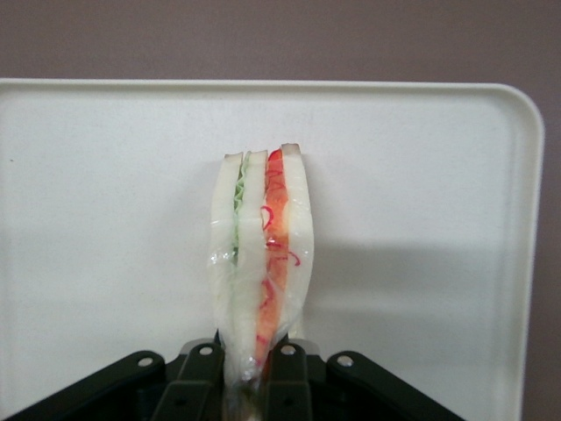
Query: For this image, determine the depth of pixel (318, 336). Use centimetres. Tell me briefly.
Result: Pixel (318, 336) appears at a camera distance of 24.2 centimetres.
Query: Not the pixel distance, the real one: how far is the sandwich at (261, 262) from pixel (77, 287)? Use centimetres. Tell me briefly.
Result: The Euclidean distance from the sandwich at (261, 262) to pixel (77, 287) measures 17.8 centimetres.
